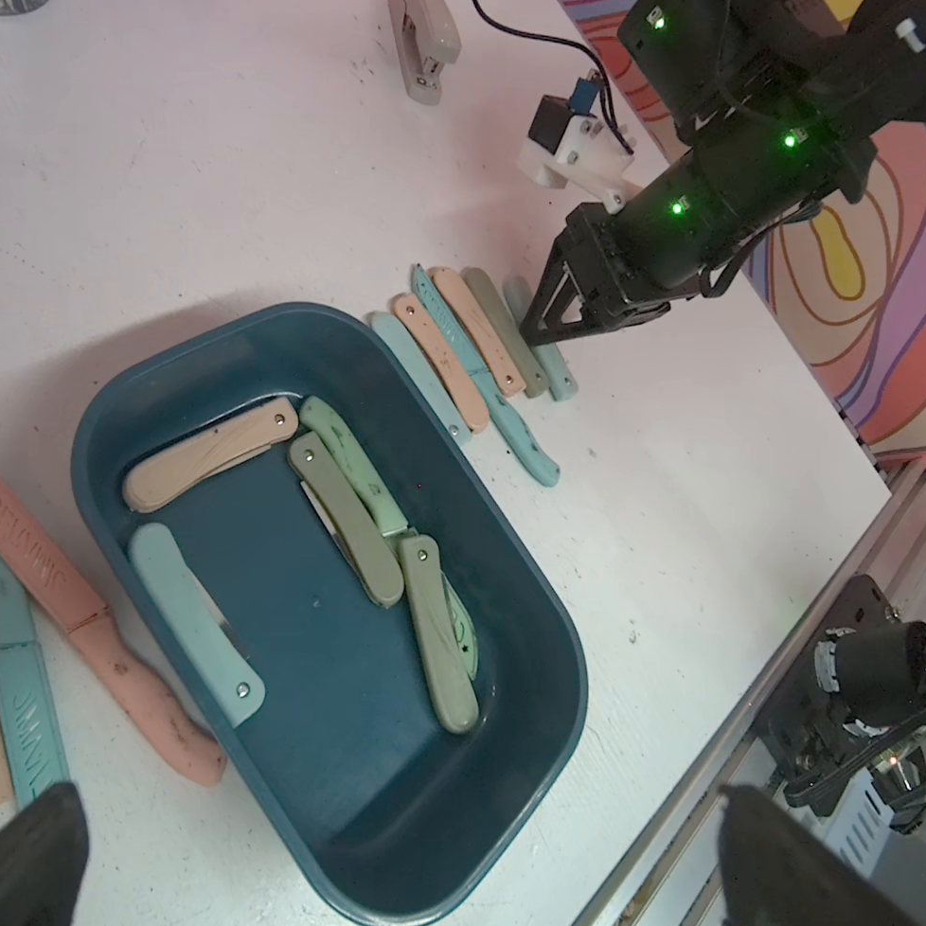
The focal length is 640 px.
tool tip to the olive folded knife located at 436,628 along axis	20 cm
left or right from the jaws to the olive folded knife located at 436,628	Right
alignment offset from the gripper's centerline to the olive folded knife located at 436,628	Right 2 cm, down 14 cm
